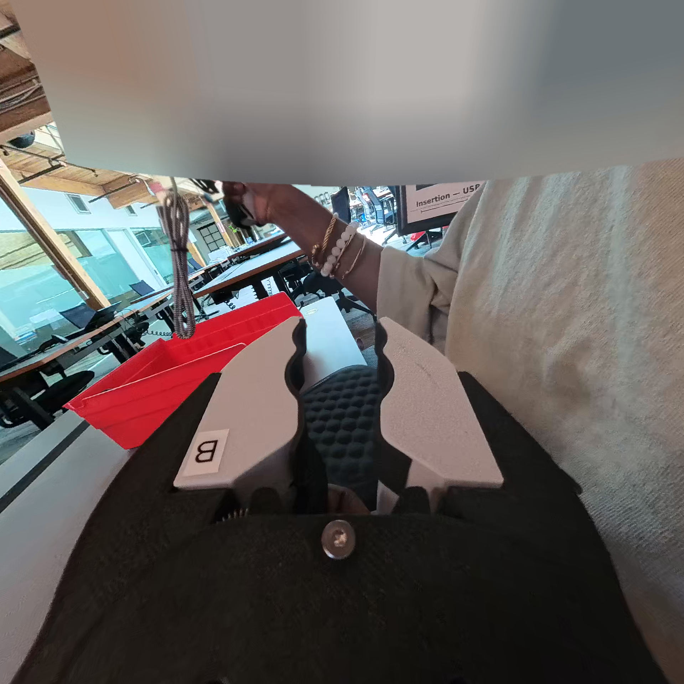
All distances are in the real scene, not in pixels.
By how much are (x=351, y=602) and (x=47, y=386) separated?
3.633 meters

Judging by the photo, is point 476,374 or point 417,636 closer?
point 417,636

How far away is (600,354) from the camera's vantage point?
0.452ft

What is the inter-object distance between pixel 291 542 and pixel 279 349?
7.3cm

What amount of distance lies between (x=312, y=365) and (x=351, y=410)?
176 millimetres

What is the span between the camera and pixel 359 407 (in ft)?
0.944

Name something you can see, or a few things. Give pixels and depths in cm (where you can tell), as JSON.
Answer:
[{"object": "black mesh seat", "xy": [340, 403]}, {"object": "braided cable", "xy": [181, 266]}, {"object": "red bin", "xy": [177, 370], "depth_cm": 35.3}]

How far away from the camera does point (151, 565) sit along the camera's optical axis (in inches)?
1.82

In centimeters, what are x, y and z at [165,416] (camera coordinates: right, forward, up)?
(-24.2, 39.3, -10.2)

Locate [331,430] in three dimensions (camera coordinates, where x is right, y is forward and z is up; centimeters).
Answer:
(-1.0, 27.3, -8.4)

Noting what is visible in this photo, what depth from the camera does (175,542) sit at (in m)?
0.051

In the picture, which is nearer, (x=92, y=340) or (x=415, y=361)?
(x=415, y=361)

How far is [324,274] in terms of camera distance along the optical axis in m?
0.355

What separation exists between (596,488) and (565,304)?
94 mm

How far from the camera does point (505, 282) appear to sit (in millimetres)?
214

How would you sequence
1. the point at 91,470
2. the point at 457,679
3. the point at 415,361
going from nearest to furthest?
the point at 457,679 < the point at 415,361 < the point at 91,470

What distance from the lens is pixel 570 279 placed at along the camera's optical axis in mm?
164

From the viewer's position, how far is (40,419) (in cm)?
199.7
